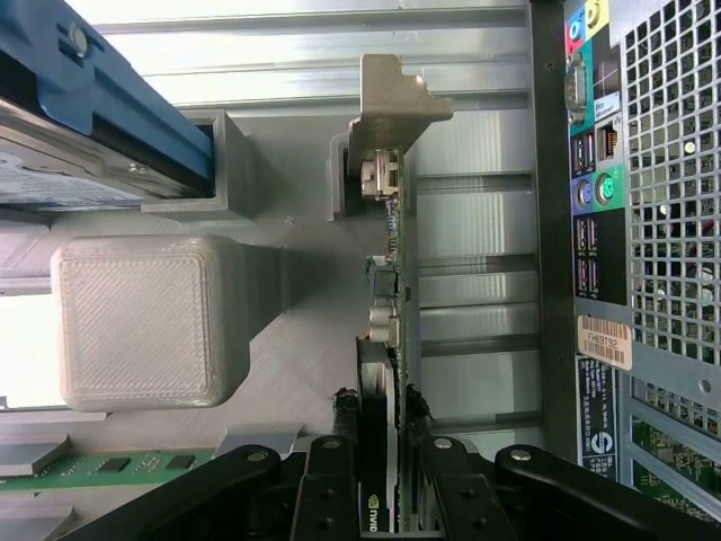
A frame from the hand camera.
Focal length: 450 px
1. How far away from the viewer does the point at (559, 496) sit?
About 9.0 centimeters from the camera.
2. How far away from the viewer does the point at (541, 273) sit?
About 20.2 centimeters from the camera.
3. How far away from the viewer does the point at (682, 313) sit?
About 13.9 centimeters from the camera.
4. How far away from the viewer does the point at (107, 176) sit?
About 12.9 centimeters from the camera.
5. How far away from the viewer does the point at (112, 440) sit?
About 20.9 centimeters from the camera.
